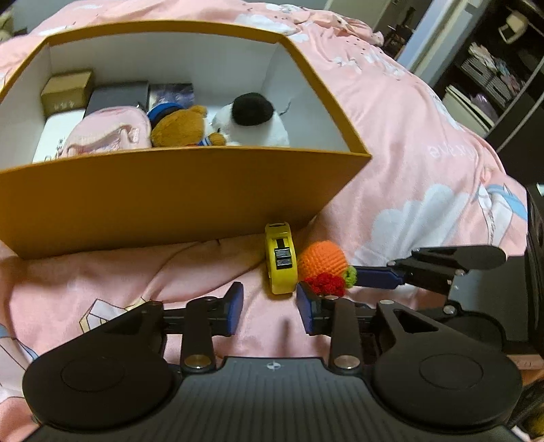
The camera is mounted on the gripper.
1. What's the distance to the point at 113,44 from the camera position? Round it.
18 centimeters
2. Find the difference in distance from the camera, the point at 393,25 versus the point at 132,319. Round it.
288 centimeters
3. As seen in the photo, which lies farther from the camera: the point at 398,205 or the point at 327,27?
the point at 327,27
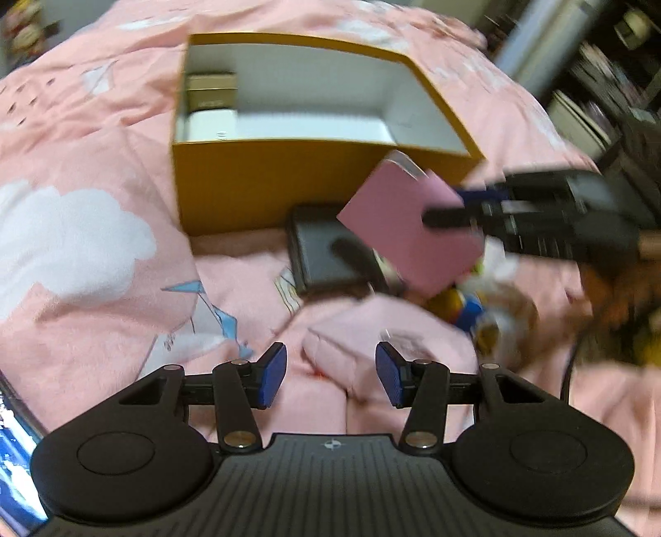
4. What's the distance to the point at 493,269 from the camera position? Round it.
33 centimeters
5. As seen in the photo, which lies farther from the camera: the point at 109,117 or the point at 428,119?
the point at 428,119
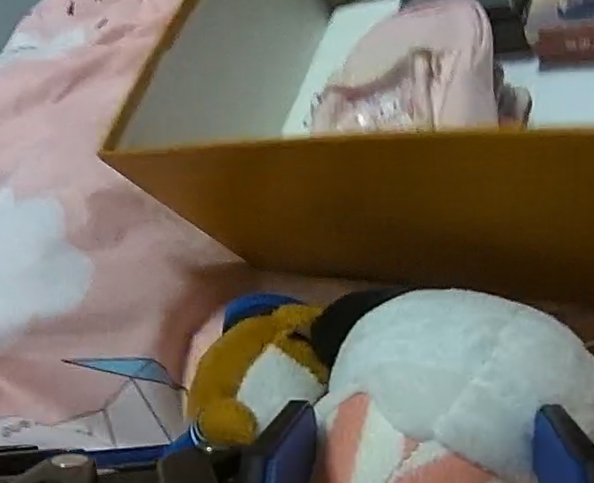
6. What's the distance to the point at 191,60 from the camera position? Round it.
32 centimeters
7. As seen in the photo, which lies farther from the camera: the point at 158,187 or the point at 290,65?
the point at 290,65
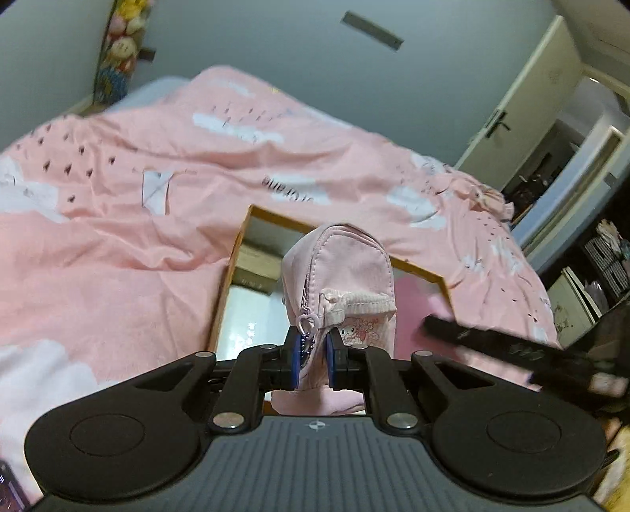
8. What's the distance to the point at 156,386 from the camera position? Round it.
7 centimeters
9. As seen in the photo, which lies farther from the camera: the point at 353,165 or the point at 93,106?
the point at 93,106
